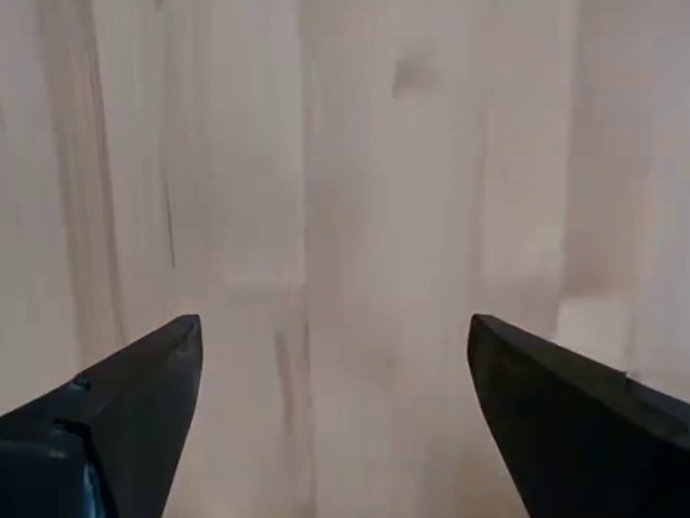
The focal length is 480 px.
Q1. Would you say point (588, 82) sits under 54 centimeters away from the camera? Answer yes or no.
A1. yes

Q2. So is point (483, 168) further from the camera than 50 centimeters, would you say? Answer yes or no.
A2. no

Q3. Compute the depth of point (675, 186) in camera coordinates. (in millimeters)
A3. 274 millimeters

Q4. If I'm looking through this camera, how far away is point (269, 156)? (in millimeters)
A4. 229 millimeters

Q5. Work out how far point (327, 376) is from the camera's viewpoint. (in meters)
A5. 0.254 meters

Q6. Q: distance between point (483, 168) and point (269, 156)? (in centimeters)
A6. 10.7 centimeters

